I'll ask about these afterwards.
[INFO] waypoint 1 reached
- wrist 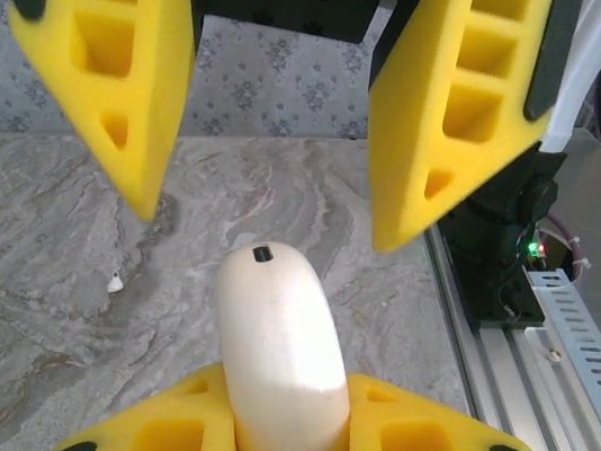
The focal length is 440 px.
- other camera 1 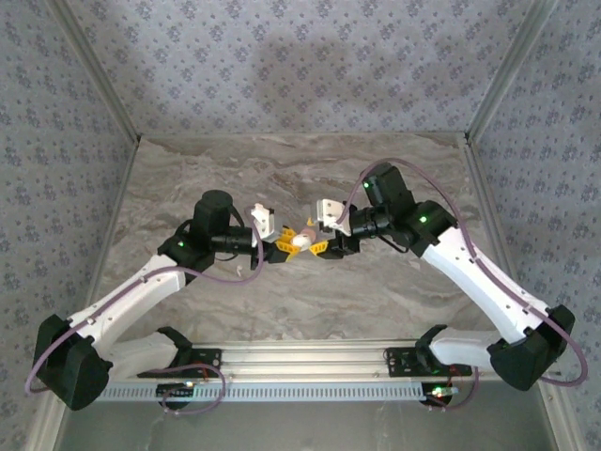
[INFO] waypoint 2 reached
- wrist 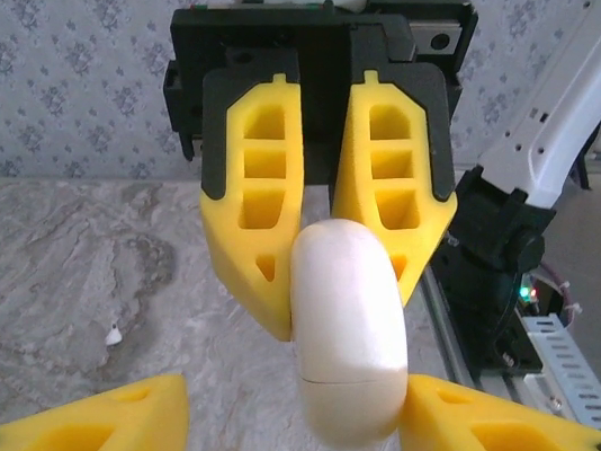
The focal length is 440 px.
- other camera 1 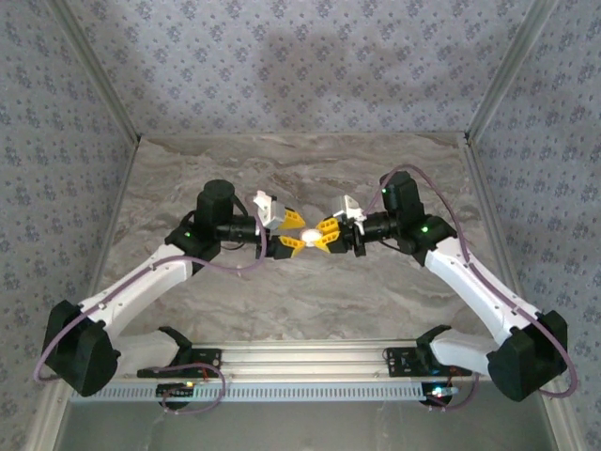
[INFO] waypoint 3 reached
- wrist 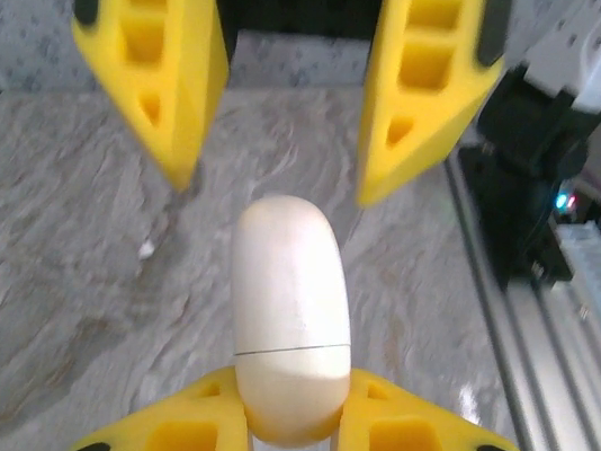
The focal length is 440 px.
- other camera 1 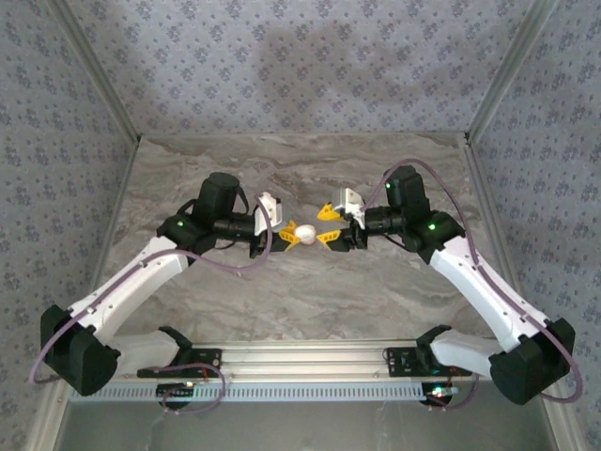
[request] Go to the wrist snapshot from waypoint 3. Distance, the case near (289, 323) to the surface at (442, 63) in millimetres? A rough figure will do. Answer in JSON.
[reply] {"result_mm": 67}
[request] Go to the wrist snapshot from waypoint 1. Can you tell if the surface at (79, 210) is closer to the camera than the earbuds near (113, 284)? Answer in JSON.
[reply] {"result": false}
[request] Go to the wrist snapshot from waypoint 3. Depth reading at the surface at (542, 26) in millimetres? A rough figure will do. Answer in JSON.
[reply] {"result_mm": 648}
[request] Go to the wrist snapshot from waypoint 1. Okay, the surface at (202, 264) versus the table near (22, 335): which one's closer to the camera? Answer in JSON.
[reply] {"result": "table near (22, 335)"}
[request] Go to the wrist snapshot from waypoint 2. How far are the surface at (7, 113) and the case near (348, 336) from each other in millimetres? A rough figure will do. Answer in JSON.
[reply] {"result_mm": 809}
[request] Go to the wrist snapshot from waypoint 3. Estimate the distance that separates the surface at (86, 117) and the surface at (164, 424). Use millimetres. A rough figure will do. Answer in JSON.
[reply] {"result_mm": 652}
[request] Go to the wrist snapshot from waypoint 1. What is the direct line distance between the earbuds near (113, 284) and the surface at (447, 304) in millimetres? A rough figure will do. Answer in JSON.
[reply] {"result_mm": 336}
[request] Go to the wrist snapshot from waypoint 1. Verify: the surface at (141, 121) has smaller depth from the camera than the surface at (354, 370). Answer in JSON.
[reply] {"result": true}
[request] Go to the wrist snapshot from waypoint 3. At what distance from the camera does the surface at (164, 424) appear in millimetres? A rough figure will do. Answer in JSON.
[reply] {"result_mm": 66}
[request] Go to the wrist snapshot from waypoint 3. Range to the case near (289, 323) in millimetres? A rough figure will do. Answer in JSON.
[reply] {"result_mm": 67}
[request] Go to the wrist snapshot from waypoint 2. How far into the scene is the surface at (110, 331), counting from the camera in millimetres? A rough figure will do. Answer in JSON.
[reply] {"result_mm": 440}
